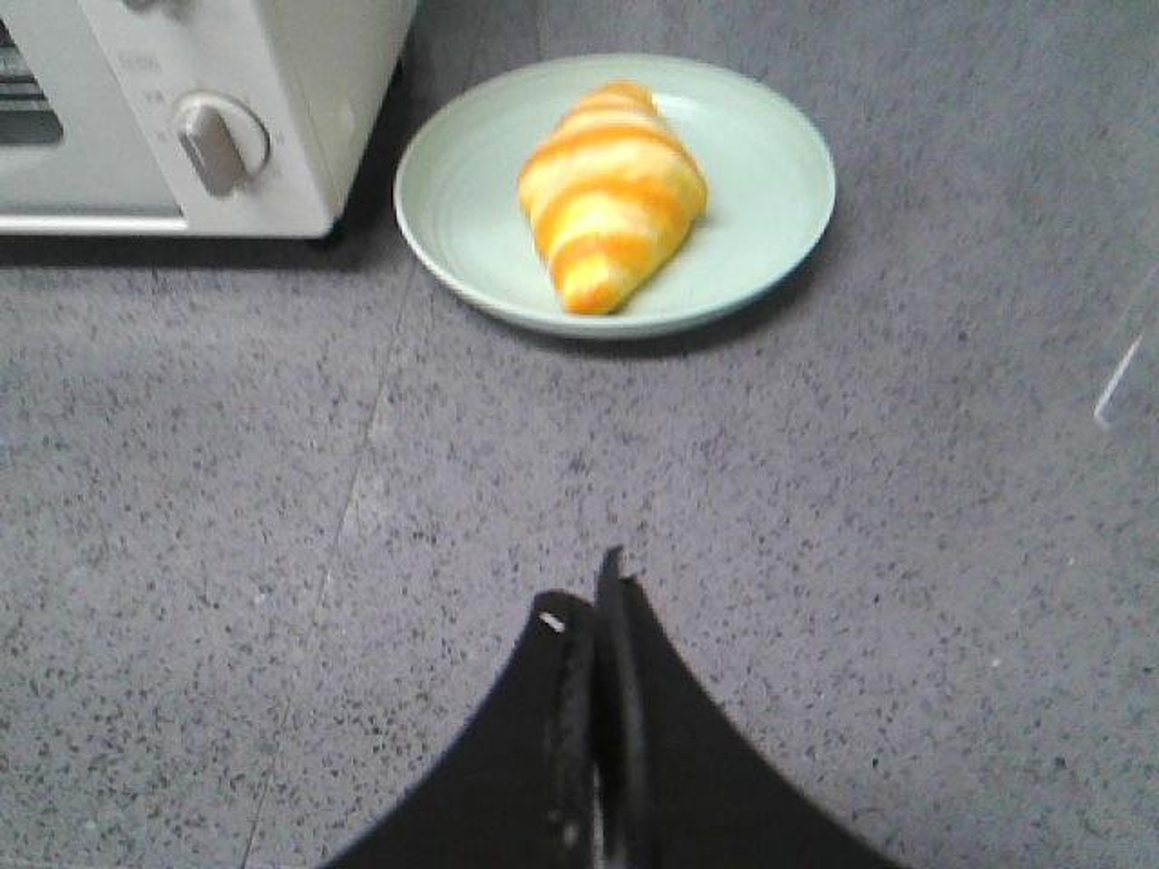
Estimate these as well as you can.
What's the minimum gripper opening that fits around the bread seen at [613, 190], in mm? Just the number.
74

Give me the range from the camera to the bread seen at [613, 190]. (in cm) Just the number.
36.8

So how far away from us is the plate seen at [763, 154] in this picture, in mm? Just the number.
430

